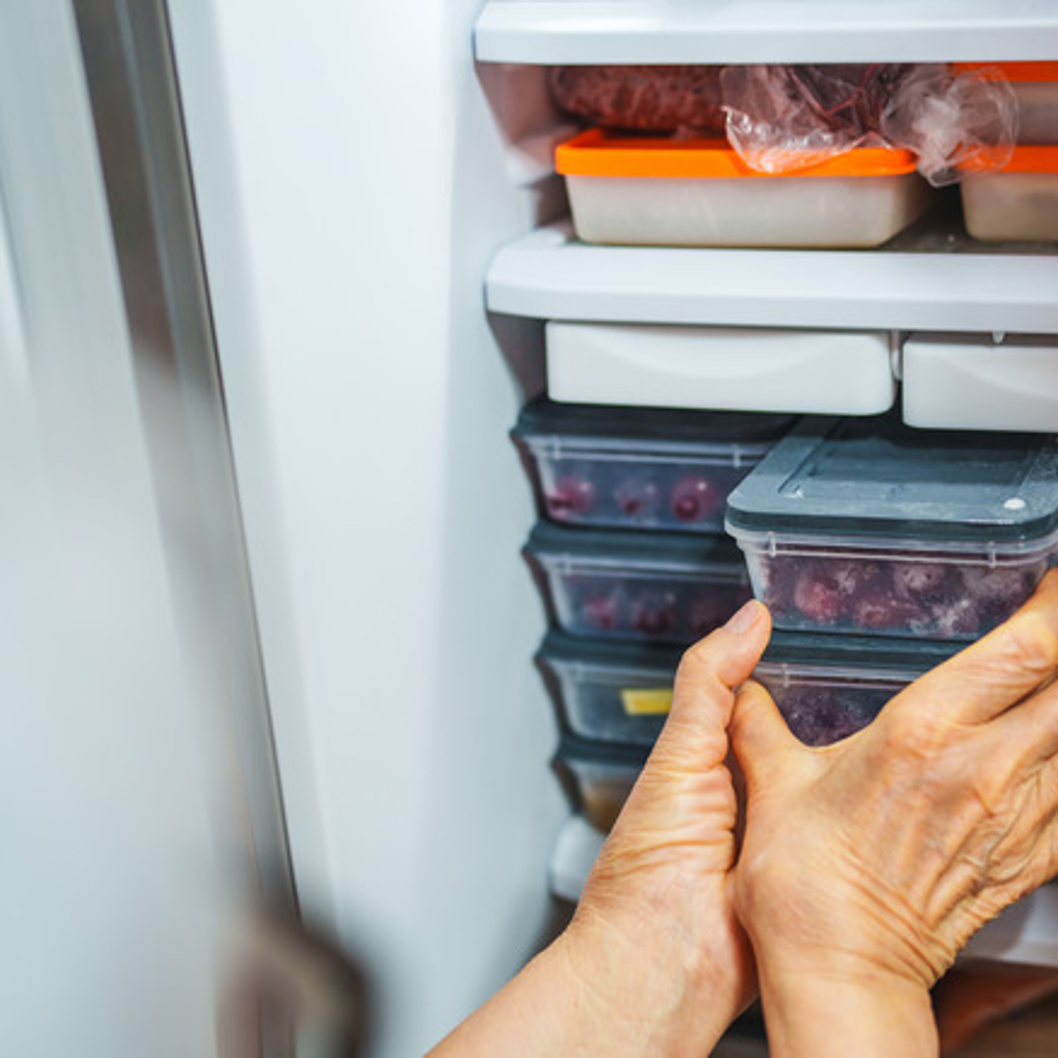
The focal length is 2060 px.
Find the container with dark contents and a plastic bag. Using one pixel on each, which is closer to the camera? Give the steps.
Container with dark contents: at (907, 525), depth ≈ 71.9 cm
Plastic bag: at (868, 114), depth ≈ 79.5 cm
Depths: 71.9 < 79.5
Closer to the camera: container with dark contents
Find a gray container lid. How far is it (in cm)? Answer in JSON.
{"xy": [911, 481], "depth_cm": 75.4}
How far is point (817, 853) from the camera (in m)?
0.68
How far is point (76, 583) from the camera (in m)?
0.63
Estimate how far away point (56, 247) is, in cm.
62.1
